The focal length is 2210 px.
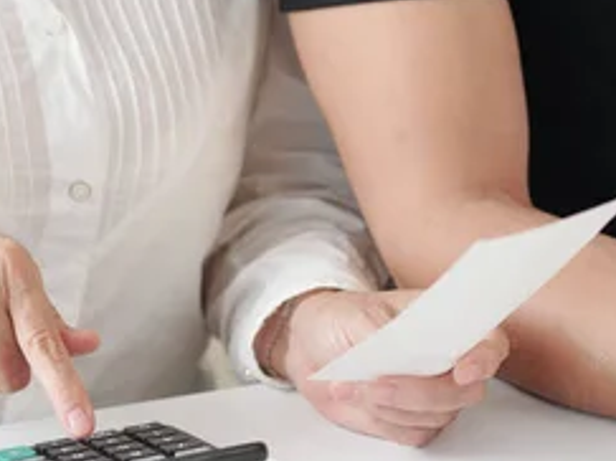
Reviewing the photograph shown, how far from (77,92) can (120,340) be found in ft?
0.70

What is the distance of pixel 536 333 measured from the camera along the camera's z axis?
146 centimetres

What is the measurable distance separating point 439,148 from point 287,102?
230 millimetres

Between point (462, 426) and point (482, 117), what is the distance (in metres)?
0.29

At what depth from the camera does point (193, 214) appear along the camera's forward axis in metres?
1.70

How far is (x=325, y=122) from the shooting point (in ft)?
5.78

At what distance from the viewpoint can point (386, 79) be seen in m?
1.60

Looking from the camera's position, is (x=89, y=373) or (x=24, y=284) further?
(x=89, y=373)

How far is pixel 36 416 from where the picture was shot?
65.3 inches

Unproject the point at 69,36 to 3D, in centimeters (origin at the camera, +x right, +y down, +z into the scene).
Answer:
(-18, -14, 163)

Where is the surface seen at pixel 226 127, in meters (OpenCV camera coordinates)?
(-0.06, -0.08, 1.71)

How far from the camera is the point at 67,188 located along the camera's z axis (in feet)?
5.38

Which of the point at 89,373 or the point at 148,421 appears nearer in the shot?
the point at 148,421

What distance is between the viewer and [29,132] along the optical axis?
1622 millimetres

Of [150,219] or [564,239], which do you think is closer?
[564,239]

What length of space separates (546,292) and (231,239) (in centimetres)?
33

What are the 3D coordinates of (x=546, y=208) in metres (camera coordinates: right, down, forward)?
(0.19, -0.02, 1.81)

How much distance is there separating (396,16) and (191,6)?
176mm

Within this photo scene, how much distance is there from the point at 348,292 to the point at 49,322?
0.91 ft

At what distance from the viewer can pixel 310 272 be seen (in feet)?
5.26

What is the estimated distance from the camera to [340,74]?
5.36ft
